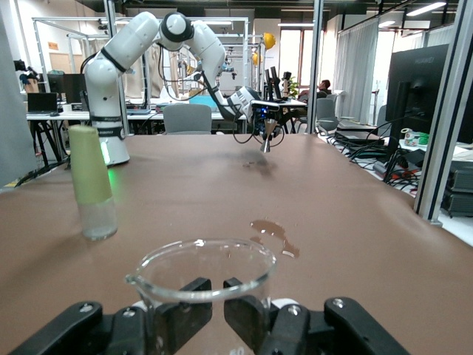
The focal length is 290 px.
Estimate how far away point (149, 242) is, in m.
0.606
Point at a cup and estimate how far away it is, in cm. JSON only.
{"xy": [189, 318], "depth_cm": 11.0}
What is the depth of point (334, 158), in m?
1.254
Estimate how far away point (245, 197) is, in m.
0.840
